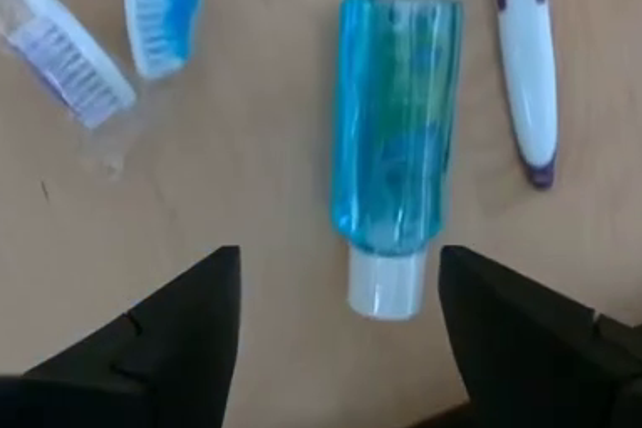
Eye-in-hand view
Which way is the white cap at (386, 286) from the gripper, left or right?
Right.

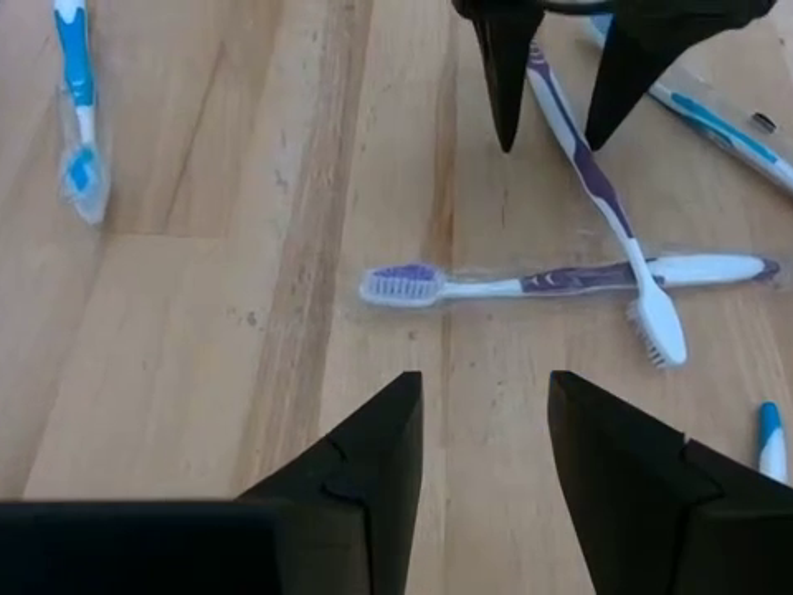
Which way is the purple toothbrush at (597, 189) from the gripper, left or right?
Right.

